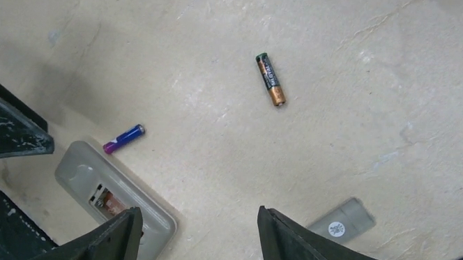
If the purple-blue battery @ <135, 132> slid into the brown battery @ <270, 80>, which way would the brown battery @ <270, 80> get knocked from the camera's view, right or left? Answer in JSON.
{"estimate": "right"}
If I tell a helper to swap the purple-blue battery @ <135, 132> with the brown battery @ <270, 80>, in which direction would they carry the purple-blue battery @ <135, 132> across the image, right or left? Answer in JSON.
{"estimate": "right"}
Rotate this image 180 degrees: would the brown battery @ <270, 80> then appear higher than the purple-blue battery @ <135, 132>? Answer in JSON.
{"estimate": "no"}
